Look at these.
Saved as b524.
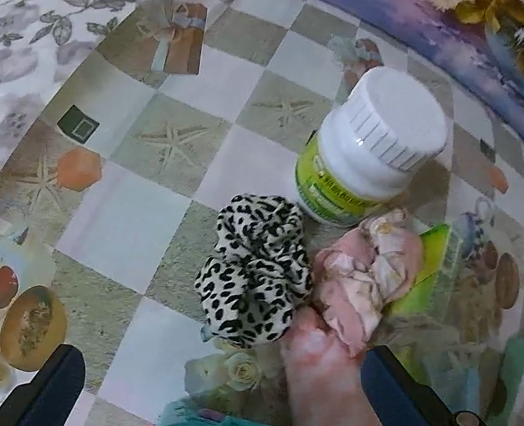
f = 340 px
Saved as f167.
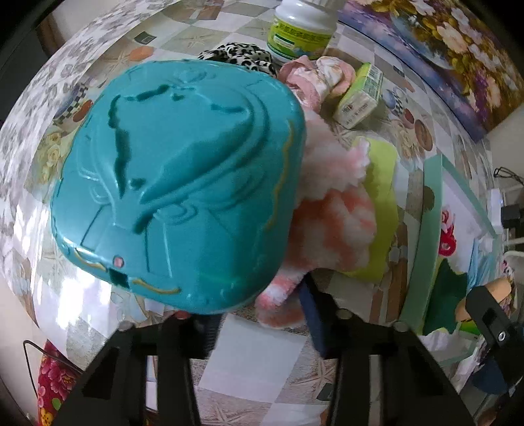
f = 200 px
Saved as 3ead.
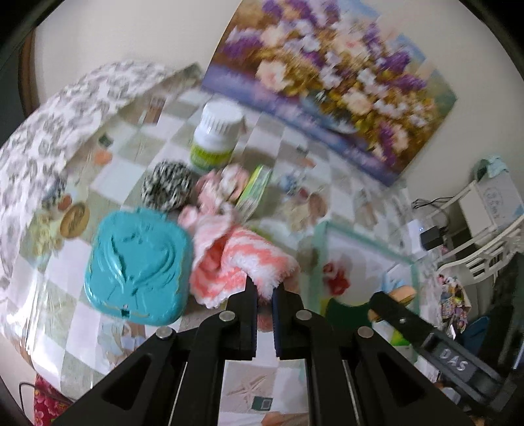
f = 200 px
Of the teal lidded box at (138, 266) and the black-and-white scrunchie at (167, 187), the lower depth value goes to the teal lidded box.
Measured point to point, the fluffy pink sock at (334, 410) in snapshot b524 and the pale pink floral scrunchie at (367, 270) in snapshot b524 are 3.1 inches apart.
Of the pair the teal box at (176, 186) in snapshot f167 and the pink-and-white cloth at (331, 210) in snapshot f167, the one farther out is the pink-and-white cloth.
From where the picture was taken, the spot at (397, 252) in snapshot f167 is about 6.1 inches away.
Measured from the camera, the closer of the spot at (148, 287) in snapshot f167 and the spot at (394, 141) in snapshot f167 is the spot at (148, 287) in snapshot f167.
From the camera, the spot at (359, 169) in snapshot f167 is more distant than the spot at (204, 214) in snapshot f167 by 1.7 inches.
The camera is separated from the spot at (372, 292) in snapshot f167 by 5.7 inches.
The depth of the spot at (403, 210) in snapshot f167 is 6.3 inches.
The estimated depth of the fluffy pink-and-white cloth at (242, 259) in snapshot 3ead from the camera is 4.7 inches.
